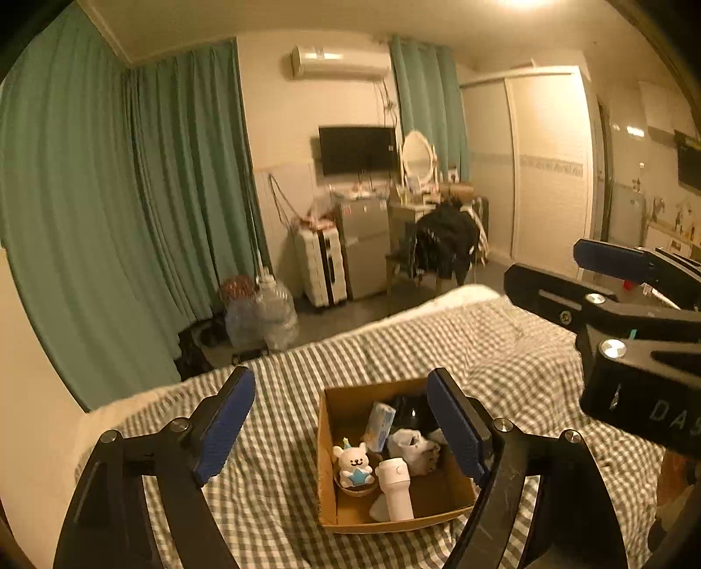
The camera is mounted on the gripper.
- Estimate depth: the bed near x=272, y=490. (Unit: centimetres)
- 32.1 centimetres
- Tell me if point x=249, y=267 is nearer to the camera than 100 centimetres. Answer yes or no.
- No
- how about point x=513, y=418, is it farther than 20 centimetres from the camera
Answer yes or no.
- Yes
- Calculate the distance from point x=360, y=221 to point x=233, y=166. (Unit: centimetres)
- 110.2 centimetres
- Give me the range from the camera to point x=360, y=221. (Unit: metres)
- 1.915 metres
